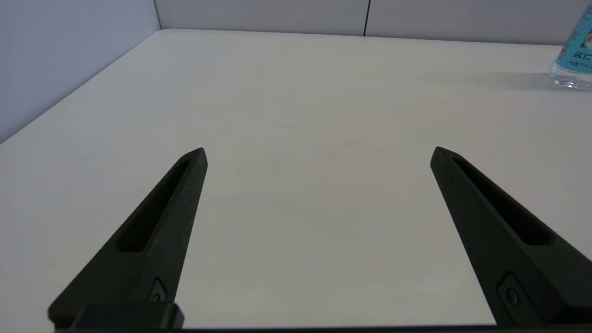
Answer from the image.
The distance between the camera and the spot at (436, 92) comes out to 0.404m.
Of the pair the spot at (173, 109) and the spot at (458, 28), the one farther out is the spot at (458, 28).
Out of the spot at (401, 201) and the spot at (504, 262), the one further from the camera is the spot at (401, 201).
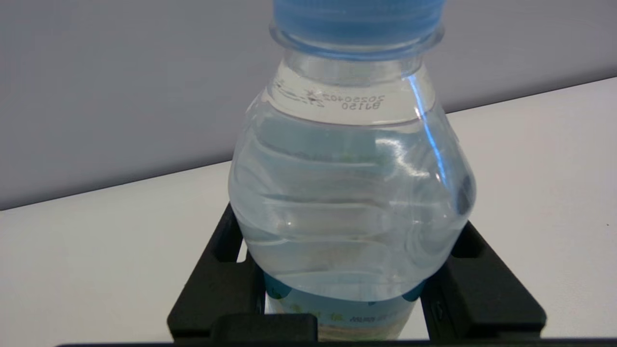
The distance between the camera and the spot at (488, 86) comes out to 0.319m.
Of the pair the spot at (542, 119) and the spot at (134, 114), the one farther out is the spot at (542, 119).
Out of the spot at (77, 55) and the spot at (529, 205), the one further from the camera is the spot at (529, 205).
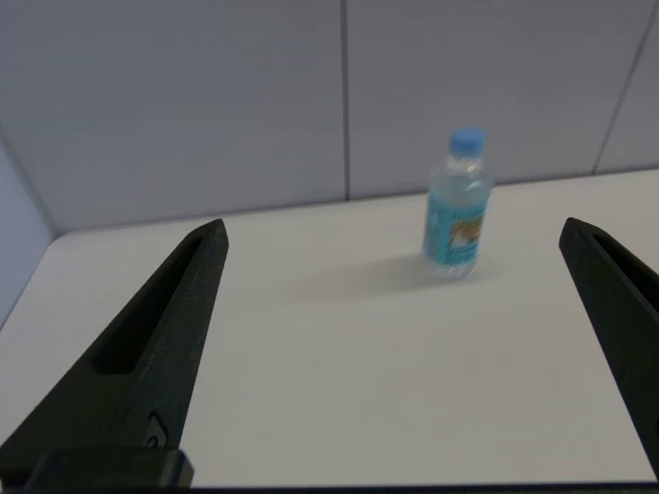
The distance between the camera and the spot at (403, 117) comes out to 0.585m.
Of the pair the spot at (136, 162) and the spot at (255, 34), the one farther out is the spot at (136, 162).
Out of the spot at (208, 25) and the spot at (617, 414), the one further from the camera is the spot at (208, 25).
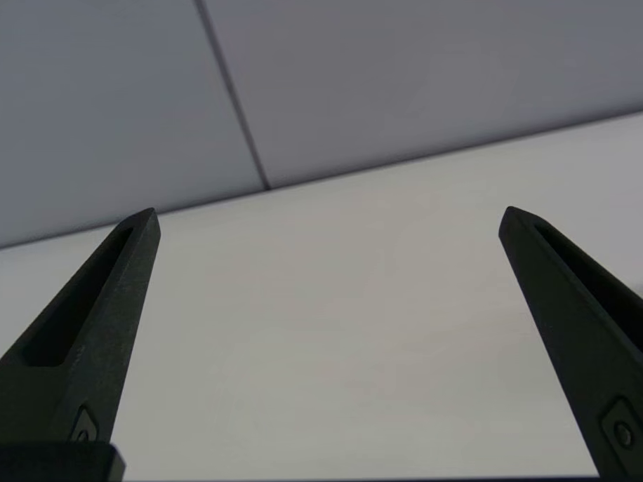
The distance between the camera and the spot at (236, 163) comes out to 0.376m.
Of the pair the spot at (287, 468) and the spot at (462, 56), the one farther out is the spot at (462, 56).
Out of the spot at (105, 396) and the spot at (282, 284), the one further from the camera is the spot at (282, 284).
